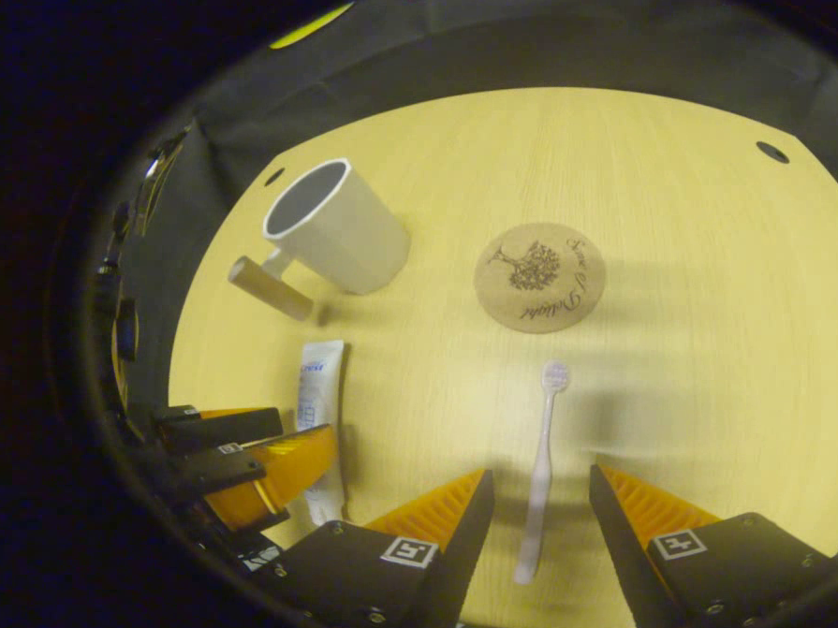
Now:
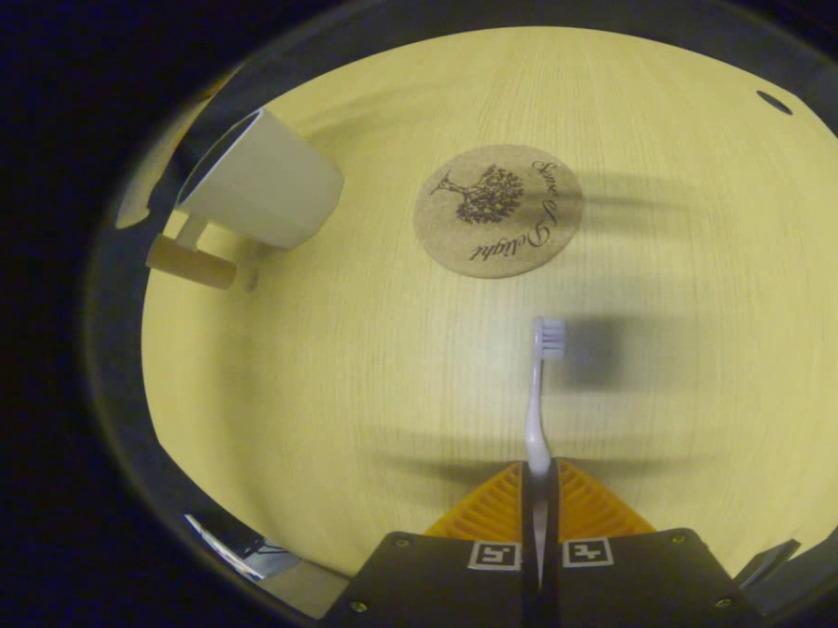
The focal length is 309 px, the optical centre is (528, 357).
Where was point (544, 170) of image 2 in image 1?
[575, 247]
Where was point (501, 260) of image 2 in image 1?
[543, 320]
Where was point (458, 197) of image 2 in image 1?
[510, 267]
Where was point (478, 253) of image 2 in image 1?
[526, 313]
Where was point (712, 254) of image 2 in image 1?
[707, 310]
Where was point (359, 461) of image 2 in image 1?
[412, 475]
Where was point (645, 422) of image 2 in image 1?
[654, 446]
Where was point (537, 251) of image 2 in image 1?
[571, 313]
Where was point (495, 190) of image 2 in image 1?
[539, 263]
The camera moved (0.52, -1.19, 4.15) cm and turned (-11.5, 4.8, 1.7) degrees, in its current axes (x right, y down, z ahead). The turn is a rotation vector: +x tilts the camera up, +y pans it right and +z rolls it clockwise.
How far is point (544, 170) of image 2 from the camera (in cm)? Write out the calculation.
Match in image 1: (575, 247)
Lens distortion: too large to triangulate
Depth ≈ 13.2 cm
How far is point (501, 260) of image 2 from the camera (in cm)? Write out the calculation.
Match in image 1: (543, 320)
Lens distortion: too large to triangulate
Depth ≈ 13.5 cm
